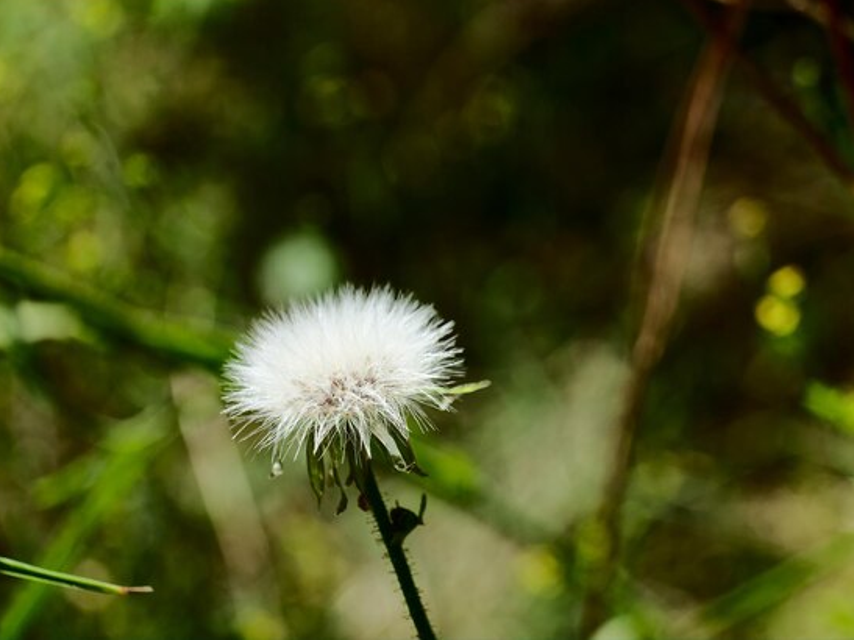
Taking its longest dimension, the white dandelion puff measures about thirty-four millimetres.
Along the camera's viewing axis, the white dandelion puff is two hundred fifteen millimetres out.
